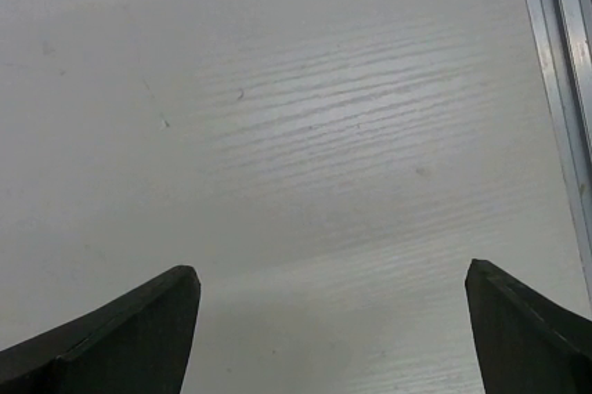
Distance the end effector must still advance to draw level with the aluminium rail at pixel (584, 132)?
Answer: 12.2 centimeters
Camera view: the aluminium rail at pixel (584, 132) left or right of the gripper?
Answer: right
